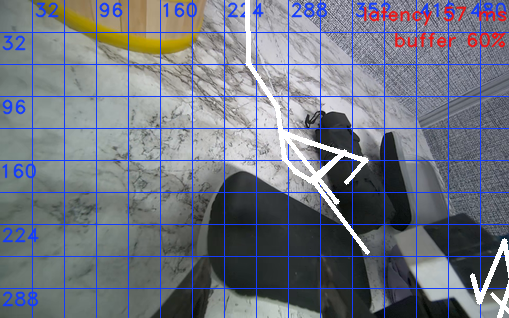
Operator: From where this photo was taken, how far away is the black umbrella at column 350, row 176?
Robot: Approximately 0.23 m.
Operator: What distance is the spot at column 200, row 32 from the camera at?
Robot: Approximately 0.22 m.
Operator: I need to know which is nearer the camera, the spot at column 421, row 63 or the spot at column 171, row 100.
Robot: The spot at column 171, row 100.
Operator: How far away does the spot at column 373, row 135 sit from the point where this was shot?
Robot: Approximately 0.42 m.
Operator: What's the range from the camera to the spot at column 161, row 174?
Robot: Approximately 0.14 m.
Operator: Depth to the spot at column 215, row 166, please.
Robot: Approximately 0.17 m.
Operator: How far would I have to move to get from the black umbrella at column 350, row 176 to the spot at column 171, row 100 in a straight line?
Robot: Approximately 0.22 m.
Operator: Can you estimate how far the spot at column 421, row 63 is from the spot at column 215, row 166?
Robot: Approximately 0.76 m.
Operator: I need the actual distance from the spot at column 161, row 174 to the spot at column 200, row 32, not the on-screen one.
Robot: Approximately 0.18 m.
